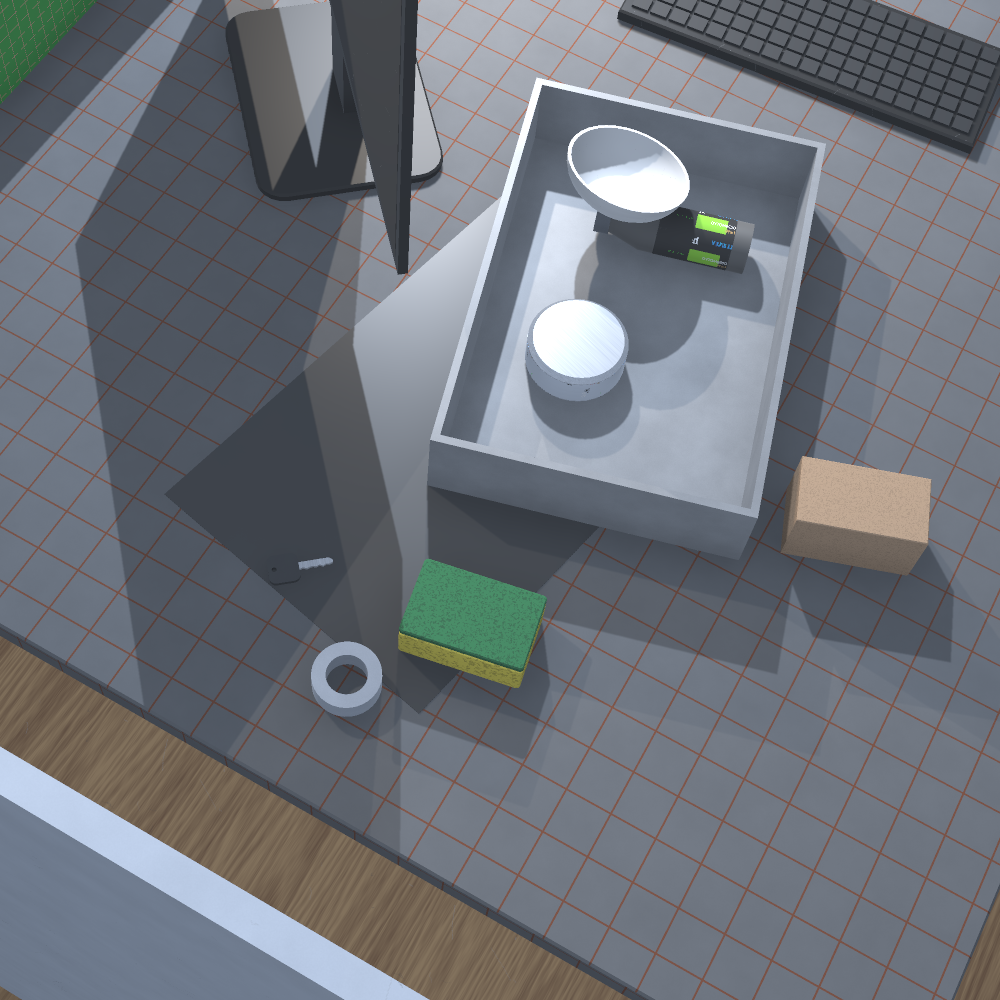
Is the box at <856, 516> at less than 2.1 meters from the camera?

yes

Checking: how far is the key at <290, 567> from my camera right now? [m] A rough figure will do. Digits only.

1.3

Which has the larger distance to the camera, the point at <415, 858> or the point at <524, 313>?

point at <524, 313>

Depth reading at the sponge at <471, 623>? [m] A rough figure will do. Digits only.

1.3

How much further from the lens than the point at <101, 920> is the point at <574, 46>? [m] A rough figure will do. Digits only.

0.6

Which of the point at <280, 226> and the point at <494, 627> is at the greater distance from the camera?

point at <280, 226>

